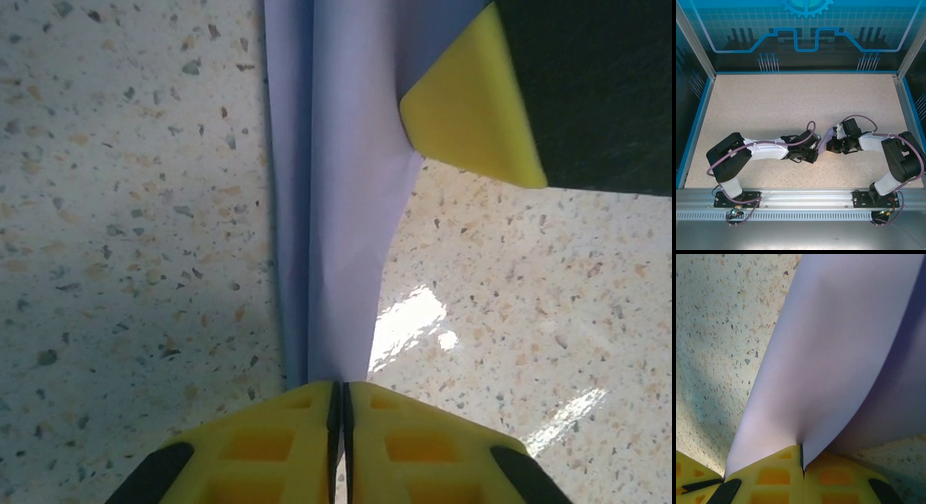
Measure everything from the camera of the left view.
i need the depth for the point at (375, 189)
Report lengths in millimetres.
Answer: roughly 107 millimetres
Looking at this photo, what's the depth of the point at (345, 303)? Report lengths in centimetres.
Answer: roughly 10.5 centimetres
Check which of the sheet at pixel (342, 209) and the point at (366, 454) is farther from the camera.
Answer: the sheet at pixel (342, 209)
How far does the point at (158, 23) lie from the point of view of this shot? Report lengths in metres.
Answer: roughly 0.090 metres
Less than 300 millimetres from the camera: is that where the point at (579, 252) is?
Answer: yes
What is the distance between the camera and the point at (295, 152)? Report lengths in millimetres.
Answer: roughly 100 millimetres
